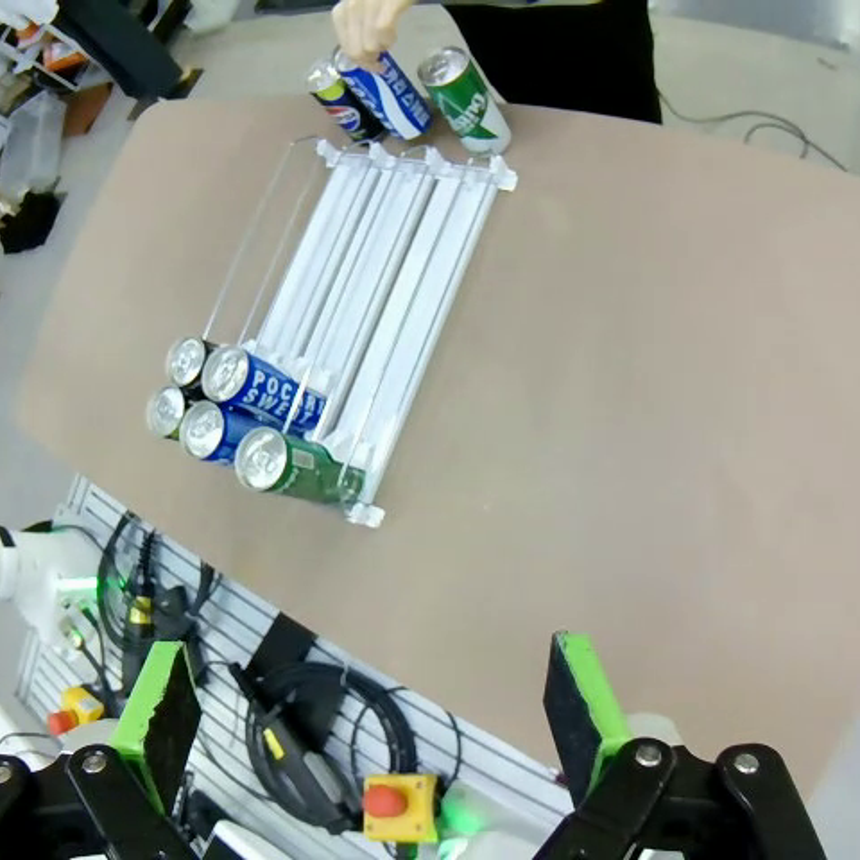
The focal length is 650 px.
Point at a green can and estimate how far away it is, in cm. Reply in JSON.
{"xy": [273, 461], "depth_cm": 51.2}
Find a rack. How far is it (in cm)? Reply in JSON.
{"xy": [357, 312], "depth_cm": 66.8}
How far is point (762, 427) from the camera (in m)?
0.475
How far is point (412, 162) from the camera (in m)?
0.667
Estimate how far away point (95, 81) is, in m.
2.788
